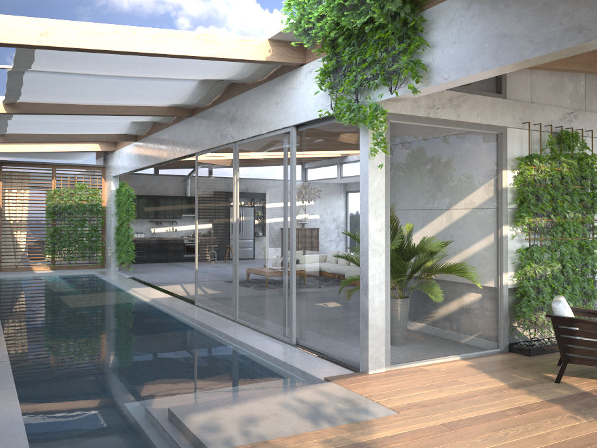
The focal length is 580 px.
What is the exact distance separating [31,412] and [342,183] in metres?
3.73

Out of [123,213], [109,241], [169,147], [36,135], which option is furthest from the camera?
[109,241]

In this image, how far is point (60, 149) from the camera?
1568cm

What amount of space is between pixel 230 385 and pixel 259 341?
1.74 m

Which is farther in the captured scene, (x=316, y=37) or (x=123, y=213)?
(x=123, y=213)

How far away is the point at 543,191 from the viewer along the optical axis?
6.91 metres

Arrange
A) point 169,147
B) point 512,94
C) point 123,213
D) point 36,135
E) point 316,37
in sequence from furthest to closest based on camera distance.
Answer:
point 123,213 → point 36,135 → point 169,147 → point 512,94 → point 316,37

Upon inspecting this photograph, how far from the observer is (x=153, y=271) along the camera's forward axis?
16.5m

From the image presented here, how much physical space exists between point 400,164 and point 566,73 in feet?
9.78

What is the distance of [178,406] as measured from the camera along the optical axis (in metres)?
4.80

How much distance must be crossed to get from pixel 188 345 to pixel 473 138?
4.34 m

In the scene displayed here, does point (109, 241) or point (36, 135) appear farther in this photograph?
point (109, 241)

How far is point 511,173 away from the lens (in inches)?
270

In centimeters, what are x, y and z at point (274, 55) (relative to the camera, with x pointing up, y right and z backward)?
(195, -28, -670)

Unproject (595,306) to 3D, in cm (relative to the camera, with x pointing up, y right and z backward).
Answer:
(-111, 400, -774)

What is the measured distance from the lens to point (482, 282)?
6.65 meters

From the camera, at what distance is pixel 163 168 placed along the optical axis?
66.2 feet

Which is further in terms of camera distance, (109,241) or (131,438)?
(109,241)

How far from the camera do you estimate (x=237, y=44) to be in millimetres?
6475

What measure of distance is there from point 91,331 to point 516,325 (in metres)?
5.77

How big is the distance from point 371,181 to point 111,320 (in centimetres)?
540

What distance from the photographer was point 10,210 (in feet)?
55.5

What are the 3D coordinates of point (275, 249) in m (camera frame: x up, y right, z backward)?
(-0.33, -0.30, -7.61)
